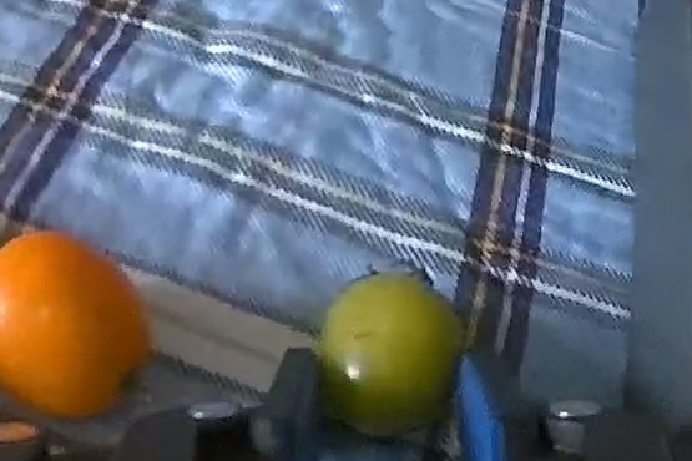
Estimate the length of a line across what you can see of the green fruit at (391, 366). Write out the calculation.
Physical size ≈ 2.6 cm
Opposite edges: (379, 273), (401, 432)
Apparent size = √((401 − 379)² + (432 − 273)²) = 161 px
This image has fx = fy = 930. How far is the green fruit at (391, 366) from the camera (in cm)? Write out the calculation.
Depth = focal length × physical size / apparent size = 930 × 2.6 / 161 = 15.0 cm
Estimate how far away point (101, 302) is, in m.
0.148
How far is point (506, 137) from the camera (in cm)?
22.5
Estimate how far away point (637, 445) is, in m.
0.088
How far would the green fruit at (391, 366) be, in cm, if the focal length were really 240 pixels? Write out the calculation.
Depth = focal length × physical size / apparent size = 240 × 2.6 / 161 = 3.9 cm
